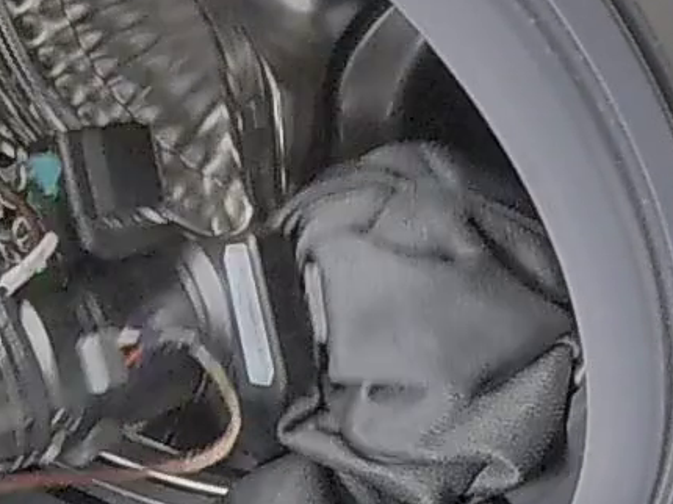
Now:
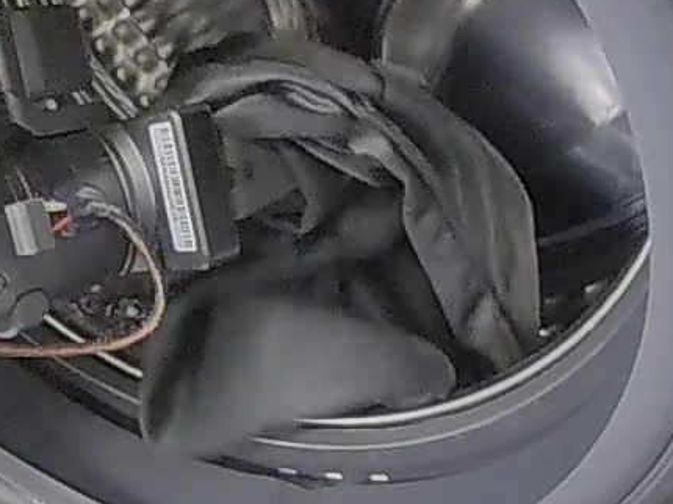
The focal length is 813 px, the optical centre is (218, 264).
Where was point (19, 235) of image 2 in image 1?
moved
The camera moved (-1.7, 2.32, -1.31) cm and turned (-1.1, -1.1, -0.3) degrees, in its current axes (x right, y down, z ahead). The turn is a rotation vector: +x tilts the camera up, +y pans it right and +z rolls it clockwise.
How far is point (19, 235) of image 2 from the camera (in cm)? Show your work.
Same point in image 1: it moved, so can't triangulate
Depth by eye ~ 21.2 cm
